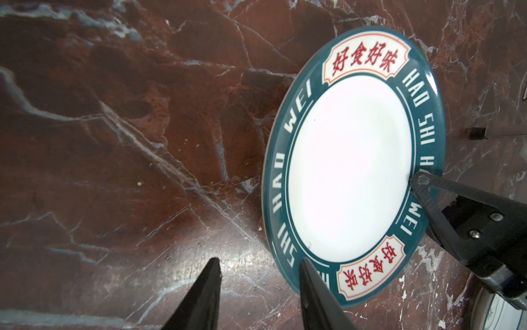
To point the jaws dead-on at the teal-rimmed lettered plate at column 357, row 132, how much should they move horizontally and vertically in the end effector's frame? right: 8.1 cm, up: 4.1 cm
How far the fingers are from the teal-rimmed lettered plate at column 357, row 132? about 12.5 cm
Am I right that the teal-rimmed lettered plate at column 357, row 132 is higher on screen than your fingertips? yes
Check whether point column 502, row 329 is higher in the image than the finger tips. no
